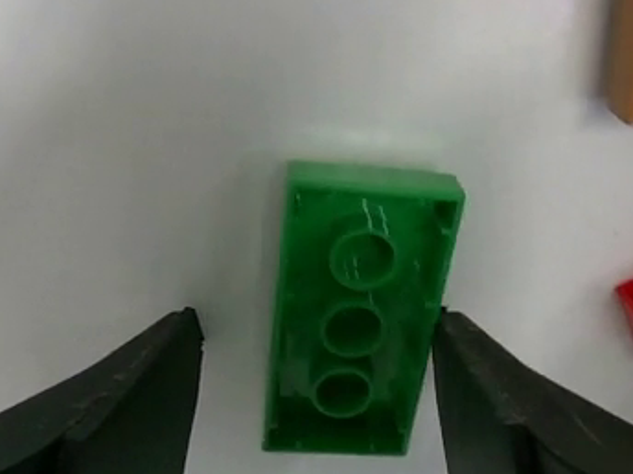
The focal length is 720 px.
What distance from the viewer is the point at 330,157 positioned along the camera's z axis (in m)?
0.13

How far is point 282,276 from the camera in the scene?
0.13 meters

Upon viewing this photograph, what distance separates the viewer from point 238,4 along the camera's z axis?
12.0 centimetres

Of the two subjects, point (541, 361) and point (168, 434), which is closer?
point (168, 434)

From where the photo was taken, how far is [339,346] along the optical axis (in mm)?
138

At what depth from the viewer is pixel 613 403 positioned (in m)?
0.17

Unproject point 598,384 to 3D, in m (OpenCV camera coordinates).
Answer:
(0.066, 0.035, 0.165)

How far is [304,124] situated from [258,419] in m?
0.07

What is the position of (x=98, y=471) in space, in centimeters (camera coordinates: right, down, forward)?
(-2.7, 2.9, 9.0)

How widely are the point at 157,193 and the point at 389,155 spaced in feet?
0.14

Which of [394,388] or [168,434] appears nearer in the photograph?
[168,434]

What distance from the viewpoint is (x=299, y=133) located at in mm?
132

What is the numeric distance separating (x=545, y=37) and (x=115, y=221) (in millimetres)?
86

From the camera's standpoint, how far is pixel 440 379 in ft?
0.43

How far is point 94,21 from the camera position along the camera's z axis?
0.12 m

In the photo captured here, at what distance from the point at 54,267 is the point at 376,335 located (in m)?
0.06

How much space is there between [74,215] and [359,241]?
2.14 inches

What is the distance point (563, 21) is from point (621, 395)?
91mm

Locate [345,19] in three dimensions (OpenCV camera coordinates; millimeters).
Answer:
(5, -37, 122)

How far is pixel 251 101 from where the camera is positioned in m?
0.13

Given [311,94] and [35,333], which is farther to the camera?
[35,333]
